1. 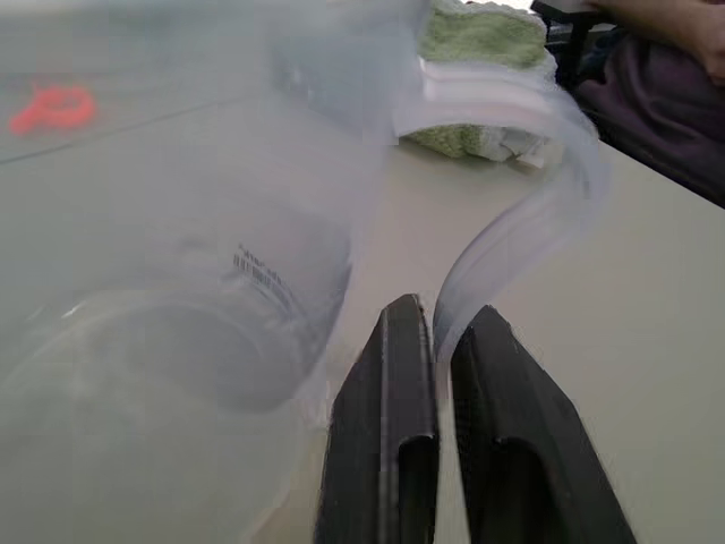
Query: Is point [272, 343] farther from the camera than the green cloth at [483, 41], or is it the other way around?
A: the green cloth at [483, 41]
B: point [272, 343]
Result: A
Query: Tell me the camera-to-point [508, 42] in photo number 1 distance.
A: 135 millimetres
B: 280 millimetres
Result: B
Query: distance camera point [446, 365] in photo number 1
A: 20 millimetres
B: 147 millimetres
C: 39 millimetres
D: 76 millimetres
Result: D
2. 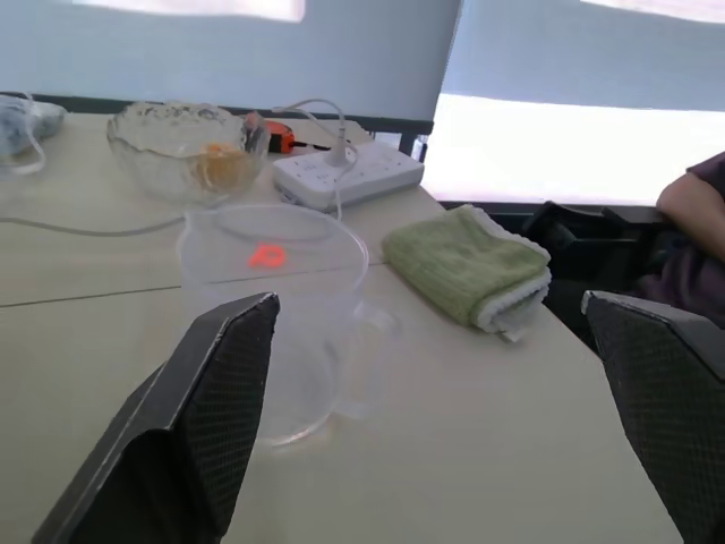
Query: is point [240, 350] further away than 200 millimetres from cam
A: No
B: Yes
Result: A
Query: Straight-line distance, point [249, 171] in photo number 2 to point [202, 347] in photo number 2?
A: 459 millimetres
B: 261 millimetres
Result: A
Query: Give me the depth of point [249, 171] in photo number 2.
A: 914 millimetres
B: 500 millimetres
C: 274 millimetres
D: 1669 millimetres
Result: B
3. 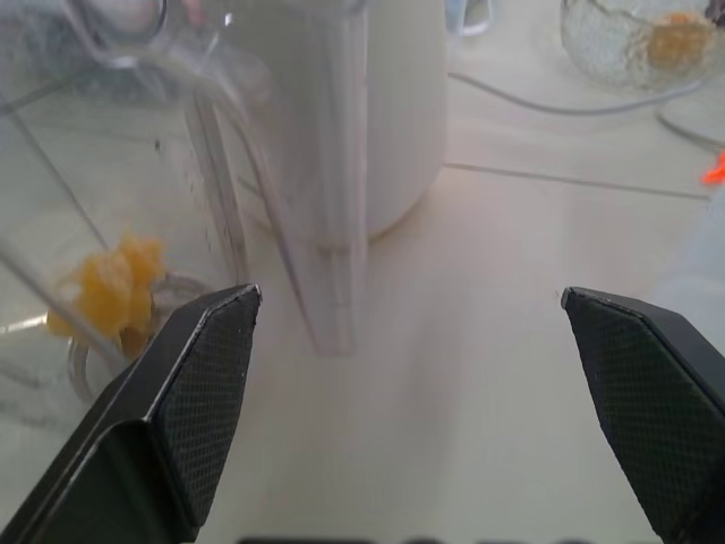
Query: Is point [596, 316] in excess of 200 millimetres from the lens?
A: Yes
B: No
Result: B
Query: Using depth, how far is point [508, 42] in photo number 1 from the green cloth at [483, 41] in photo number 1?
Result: 16 millimetres.
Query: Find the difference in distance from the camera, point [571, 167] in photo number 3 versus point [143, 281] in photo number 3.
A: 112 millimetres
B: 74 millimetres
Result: A
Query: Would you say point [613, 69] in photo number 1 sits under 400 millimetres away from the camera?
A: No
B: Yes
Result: A
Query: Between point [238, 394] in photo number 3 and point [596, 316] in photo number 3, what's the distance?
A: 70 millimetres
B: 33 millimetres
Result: A
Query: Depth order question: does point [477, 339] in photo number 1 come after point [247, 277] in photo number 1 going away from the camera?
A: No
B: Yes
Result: A
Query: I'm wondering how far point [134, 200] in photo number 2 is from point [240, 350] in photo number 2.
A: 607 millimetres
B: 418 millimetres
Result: B
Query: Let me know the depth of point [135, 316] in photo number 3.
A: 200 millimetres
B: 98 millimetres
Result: A
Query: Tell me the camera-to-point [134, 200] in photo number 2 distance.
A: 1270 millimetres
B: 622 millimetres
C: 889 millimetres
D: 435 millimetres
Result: D
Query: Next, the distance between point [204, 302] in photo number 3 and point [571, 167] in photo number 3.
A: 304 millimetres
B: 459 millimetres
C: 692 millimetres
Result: A
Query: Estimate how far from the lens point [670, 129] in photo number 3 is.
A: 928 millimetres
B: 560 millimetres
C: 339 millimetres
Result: C
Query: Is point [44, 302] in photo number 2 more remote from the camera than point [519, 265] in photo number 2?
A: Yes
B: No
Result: B
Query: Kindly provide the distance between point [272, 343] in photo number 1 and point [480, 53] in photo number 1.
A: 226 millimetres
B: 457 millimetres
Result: A
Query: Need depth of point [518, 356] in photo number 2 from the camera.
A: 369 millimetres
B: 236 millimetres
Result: A
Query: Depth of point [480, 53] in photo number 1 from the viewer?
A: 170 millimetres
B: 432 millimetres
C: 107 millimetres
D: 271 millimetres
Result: D
